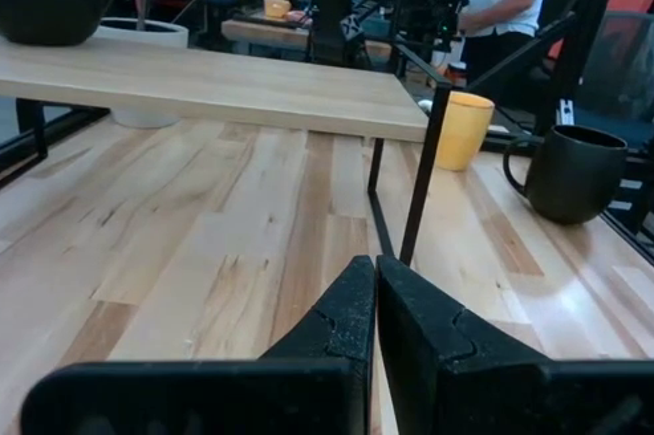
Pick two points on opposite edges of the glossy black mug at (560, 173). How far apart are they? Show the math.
True size: about 12.8 cm
Edges: (549, 219), (573, 126)
Size in the image = sqrt((573 - 549)^2 + (219 - 126)^2) = 96 px
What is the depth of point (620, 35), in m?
2.356
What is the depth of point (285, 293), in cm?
35.6
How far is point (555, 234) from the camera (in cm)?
51.8
